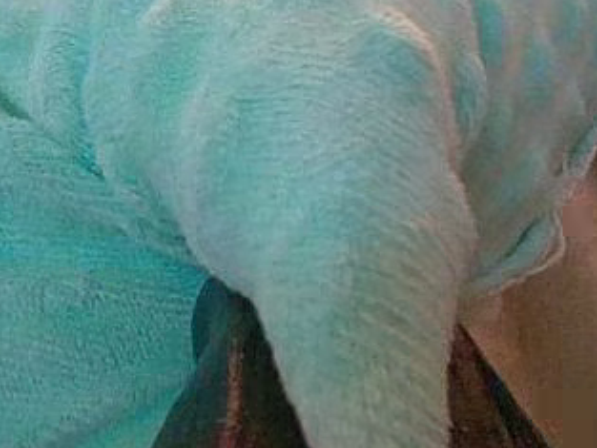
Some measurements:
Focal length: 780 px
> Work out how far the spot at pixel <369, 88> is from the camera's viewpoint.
about 69 mm
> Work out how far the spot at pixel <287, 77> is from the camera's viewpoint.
about 72 mm
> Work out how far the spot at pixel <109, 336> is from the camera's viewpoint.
about 102 mm
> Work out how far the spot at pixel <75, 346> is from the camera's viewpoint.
about 102 mm
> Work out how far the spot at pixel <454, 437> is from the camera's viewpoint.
about 64 mm
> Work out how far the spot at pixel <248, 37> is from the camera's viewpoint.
about 80 mm
